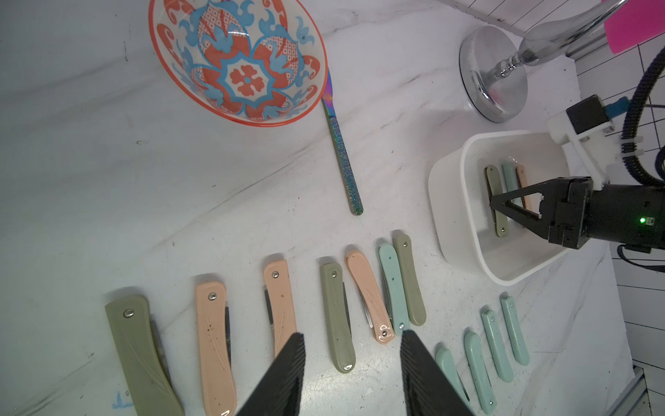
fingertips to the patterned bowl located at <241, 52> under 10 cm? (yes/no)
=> no
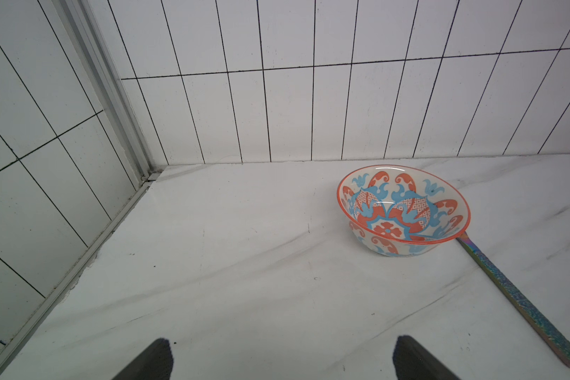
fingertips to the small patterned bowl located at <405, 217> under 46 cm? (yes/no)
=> yes
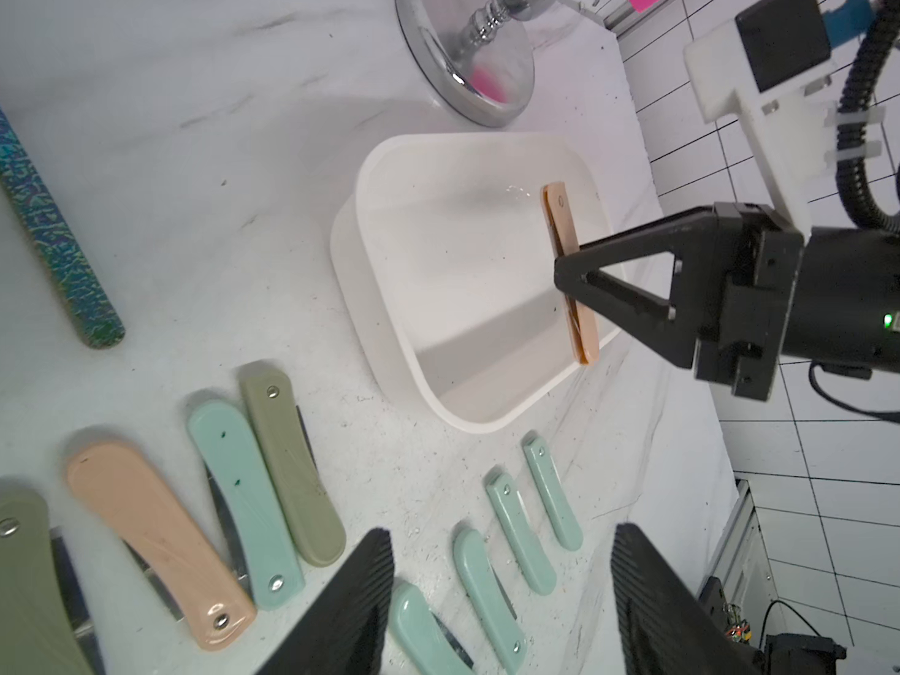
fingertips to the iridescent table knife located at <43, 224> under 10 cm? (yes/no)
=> no
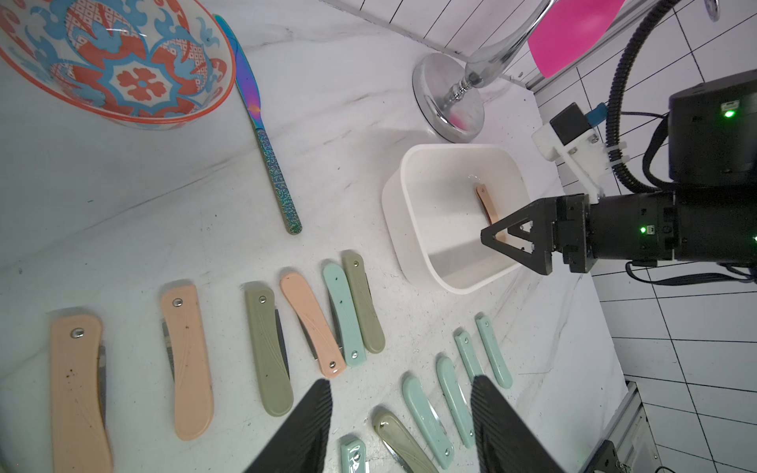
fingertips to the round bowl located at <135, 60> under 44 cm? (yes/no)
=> yes
